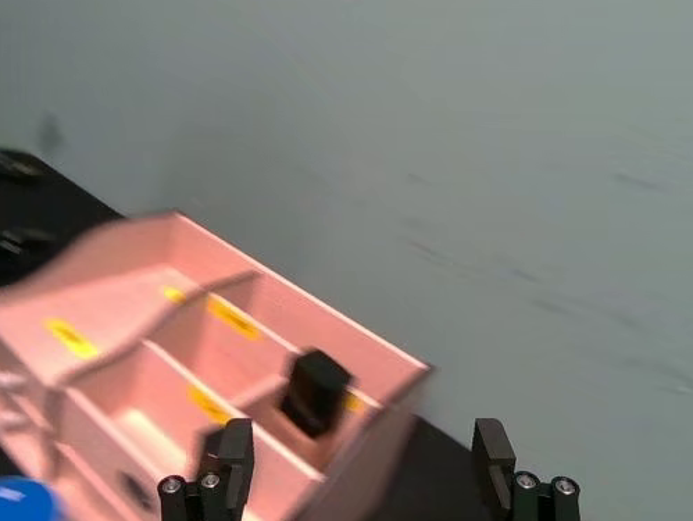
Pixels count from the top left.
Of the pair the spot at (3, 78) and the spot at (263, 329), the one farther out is the spot at (3, 78).
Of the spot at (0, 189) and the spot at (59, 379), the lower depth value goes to the spot at (59, 379).
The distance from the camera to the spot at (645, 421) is 18 inches.
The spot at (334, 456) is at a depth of 14 inches.
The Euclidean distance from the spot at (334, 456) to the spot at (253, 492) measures 2 inches.
